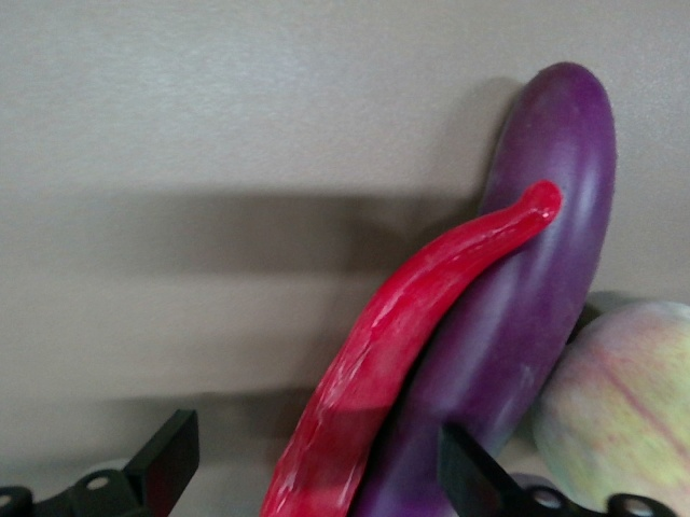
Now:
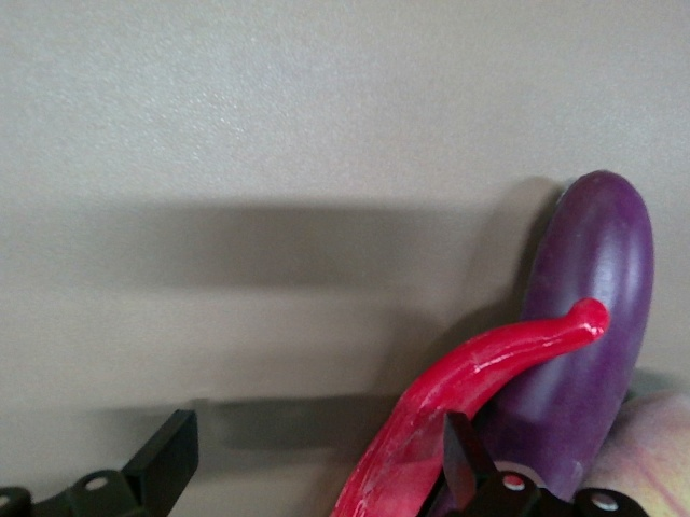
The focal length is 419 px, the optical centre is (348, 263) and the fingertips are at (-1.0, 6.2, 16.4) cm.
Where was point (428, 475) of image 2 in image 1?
[386, 391]
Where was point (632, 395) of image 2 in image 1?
[602, 311]
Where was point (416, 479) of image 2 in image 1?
[374, 396]
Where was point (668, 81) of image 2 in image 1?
out of view
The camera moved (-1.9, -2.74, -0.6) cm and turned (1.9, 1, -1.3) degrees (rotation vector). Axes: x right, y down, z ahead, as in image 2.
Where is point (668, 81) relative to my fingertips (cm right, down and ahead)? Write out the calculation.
Same point in image 1: out of view, so can't triangulate
Depth by eye ≈ 15.7 cm
Right of the camera = (x - centre x) × depth / focal length = (668 - 348) × 15.7 / 419 = 12.0 cm
Down from the camera = (y - centre y) × depth / focal length = (81 - 263) × 15.7 / 419 = -6.8 cm
Offset = (right, down, depth) - fingertips = (12.0, -6.8, 15.7) - (-1.0, 6.2, 16.4) = (13.0, -13.0, -0.7) cm
Between the fingers? no
